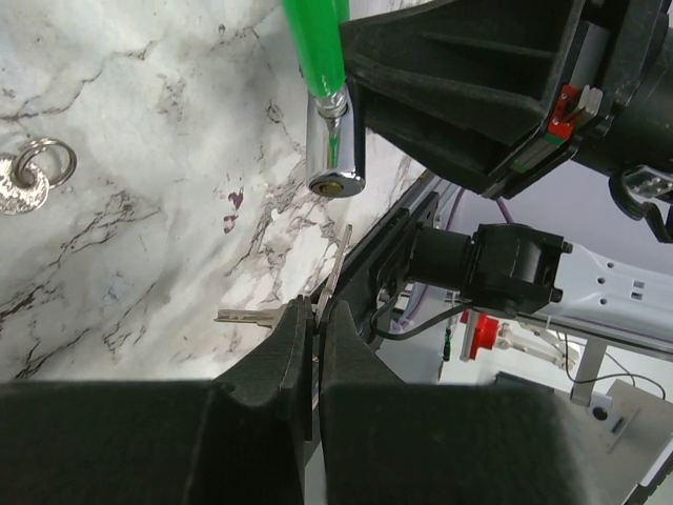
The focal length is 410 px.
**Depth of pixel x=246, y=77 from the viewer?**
17.5 cm

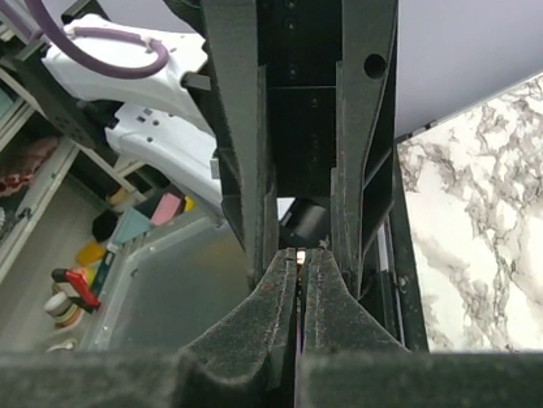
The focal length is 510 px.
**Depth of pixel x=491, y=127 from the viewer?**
63.2 cm

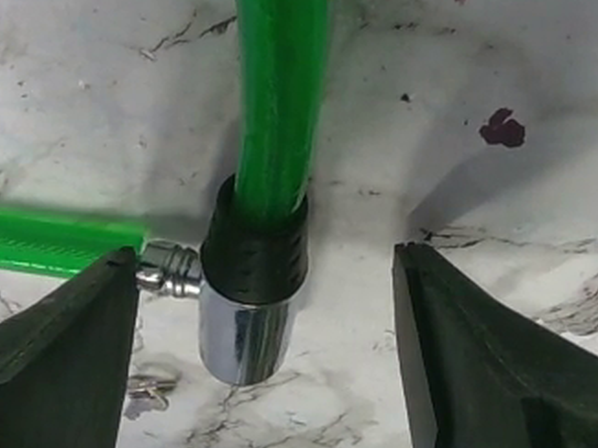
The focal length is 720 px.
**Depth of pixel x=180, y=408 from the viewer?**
24.1 cm

